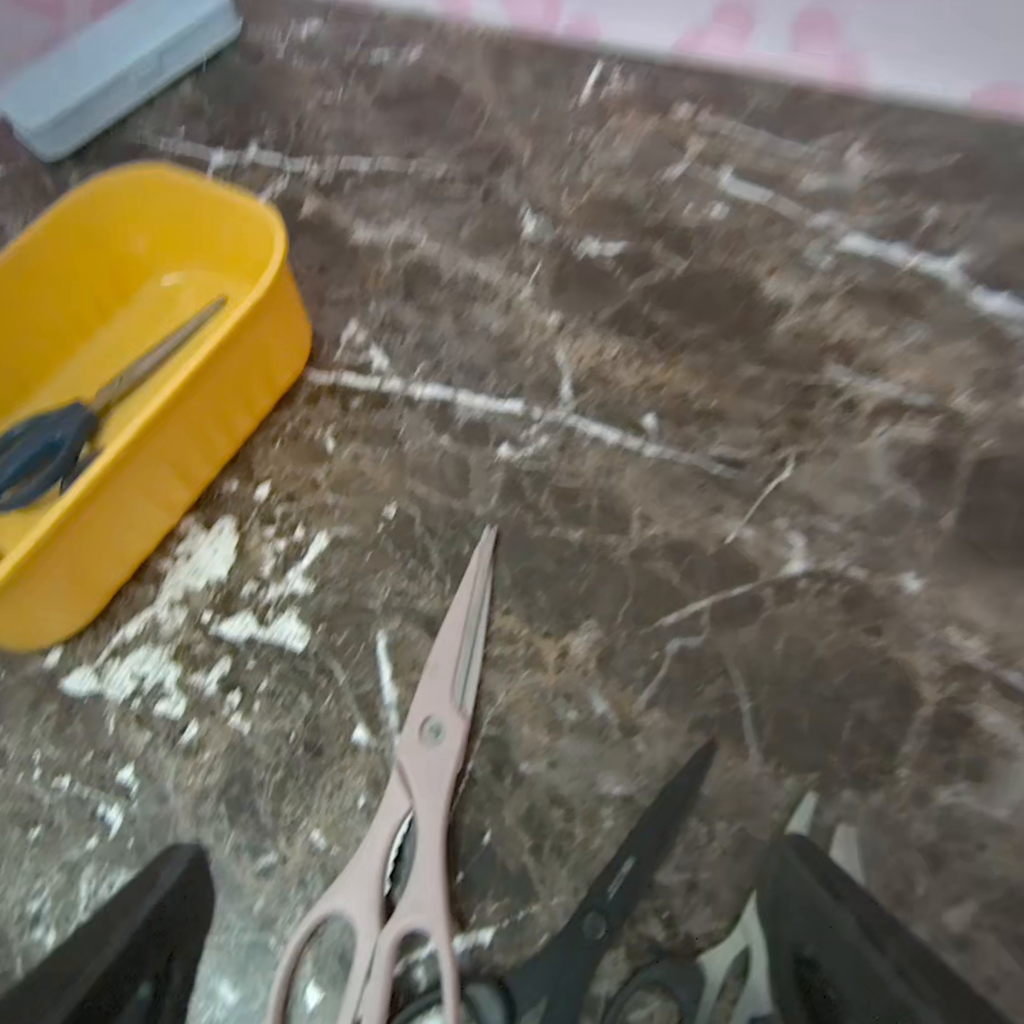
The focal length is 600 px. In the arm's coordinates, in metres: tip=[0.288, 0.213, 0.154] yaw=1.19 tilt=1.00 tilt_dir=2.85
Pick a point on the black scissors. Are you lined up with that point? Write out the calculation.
Black scissors: at (545, 987)
Going straight down, the gripper lands at: (537, 897)
Offset right in the picture ~ 0.002 m
Offset up in the picture ~ -0.025 m
Picture right, in the arm's axes = (cos(yaw), sin(yaw)) = (cos(1.19), sin(1.19)) = (0.372, 0.928)
Picture up, in the arm's axes = (-sin(yaw), cos(yaw)) = (-0.928, 0.372)
Move = offset right * picture right + offset up * picture up = 0.002 * (0.372, 0.928) + (-0.025) * (-0.928, 0.372) = (0.024, -0.007) m
Target = tip + move = (0.288, 0.213) + (0.024, -0.007) = (0.312, 0.206) m
Distance to move = sqrt(0.024**2 + (-0.007)**2) = 0.025 m
Lined up (within 0.02 m)? 0.025 >= 0.02, so no
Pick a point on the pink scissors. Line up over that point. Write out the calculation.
Pink scissors: at (437, 725)
Going straight down, the gripper lands at: (537, 897)
Offset right in the picture ~ -0.036 m
Offset up in the picture ~ 0.056 m
Picture right, in the arm's axes = (cos(yaw), sin(yaw)) = (cos(1.19), sin(1.19)) = (0.372, 0.928)
Picture up, in the arm's axes = (-sin(yaw), cos(yaw)) = (-0.928, 0.372)
Move = offset right * picture right + offset up * picture up = -0.036 * (0.372, 0.928) + 0.056 * (-0.928, 0.372) = (-0.065, -0.013) m
Target = tip + move = (0.288, 0.213) + (-0.065, -0.013) = (0.223, 0.200) m
Distance to move = sqrt((-0.065)**2 + (-0.013)**2) = 0.066 m
Already lined up (within 0.02 m)? 0.066 >= 0.02, so no
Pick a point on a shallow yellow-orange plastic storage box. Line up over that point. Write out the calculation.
Shallow yellow-orange plastic storage box: at (155, 238)
Going straight down, the gripper lands at: (537, 897)
Offset right in the picture ~ -0.217 m
Offset up in the picture ~ 0.330 m
Picture right, in the arm's axes = (cos(yaw), sin(yaw)) = (cos(1.19), sin(1.19)) = (0.372, 0.928)
Picture up, in the arm's axes = (-sin(yaw), cos(yaw)) = (-0.928, 0.372)
Move = offset right * picture right + offset up * picture up = -0.217 * (0.372, 0.928) + 0.330 * (-0.928, 0.372) = (-0.387, -0.079) m
Target = tip + move = (0.288, 0.213) + (-0.387, -0.079) = (-0.099, 0.134) m
Distance to move = sqrt((-0.387)**2 + (-0.079)**2) = 0.395 m
Already lined up (within 0.02 m)? 0.395 >= 0.02, so no
